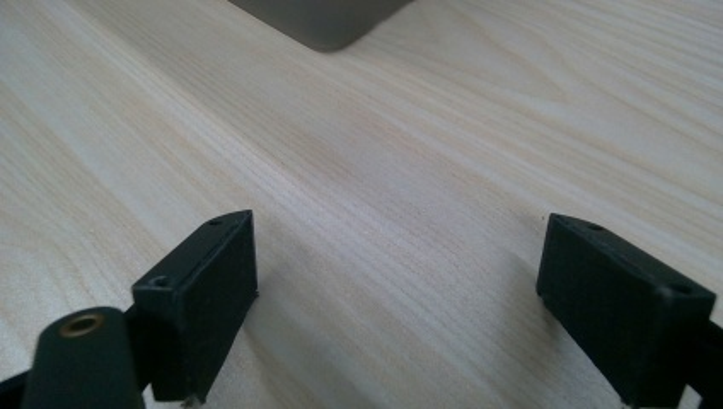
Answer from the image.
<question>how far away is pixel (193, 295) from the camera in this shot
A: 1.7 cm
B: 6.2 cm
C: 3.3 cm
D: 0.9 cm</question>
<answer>B</answer>
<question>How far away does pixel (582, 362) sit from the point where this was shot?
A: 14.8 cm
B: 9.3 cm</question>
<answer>B</answer>
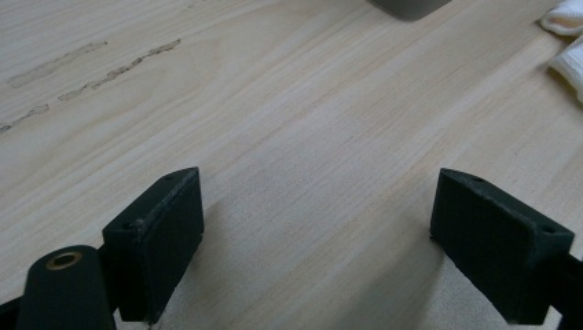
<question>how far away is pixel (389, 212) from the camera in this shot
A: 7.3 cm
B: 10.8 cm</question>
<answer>B</answer>
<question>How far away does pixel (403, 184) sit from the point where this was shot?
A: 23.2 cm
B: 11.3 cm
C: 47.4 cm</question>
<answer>B</answer>
